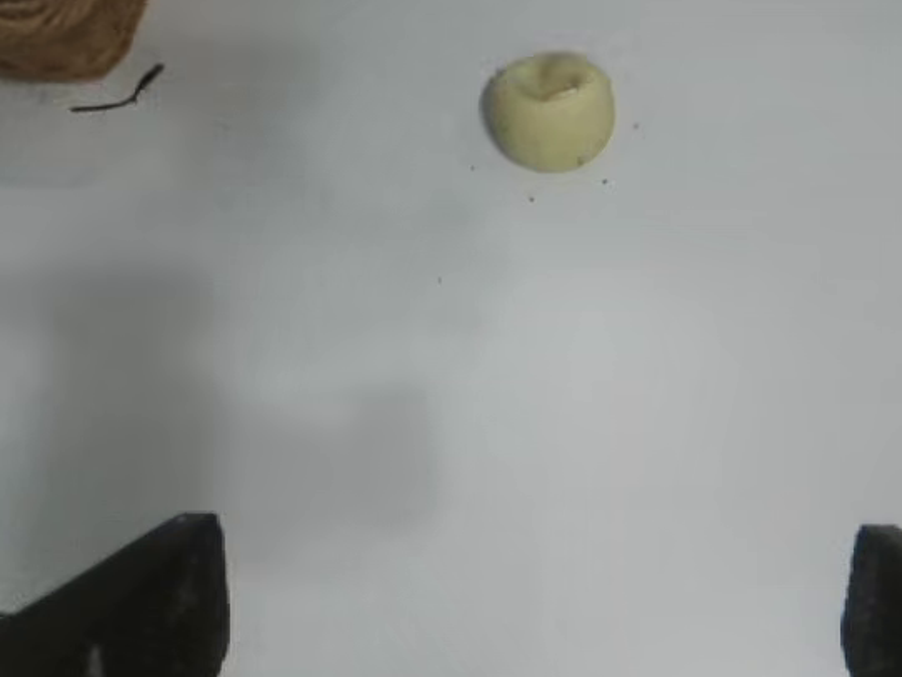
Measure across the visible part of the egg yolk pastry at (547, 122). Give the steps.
True size ≈ 6.0 cm
Edge pixels: (547, 52), (547, 172)
Apparent size = 172 - 52 = 120 px
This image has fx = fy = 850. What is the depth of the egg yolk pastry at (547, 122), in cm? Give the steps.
Depth = focal length × true size / apparent size = 850 × 6.0 / 120 = 42.5 cm
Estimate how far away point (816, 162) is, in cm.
44.1
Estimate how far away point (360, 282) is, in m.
0.408
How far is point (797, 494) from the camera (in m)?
0.378
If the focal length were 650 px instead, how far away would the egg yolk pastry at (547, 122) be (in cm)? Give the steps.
Depth = focal length × true size / apparent size = 650 × 6.0 / 120 = 32.5 cm
